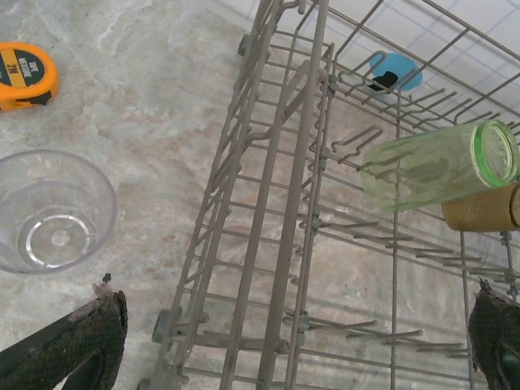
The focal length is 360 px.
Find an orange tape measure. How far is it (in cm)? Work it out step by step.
Pixel: (29, 79)
Opposite edges: (29, 44), (29, 106)
Apparent size = 106 - 44 = 62 px
True size ≈ 5.9 cm
Depth = focal length · true size / apparent size = 360 · 5.9 / 62 = 34.3 cm
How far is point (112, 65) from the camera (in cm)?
38.3
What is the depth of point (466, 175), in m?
0.314
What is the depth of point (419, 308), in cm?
44.1
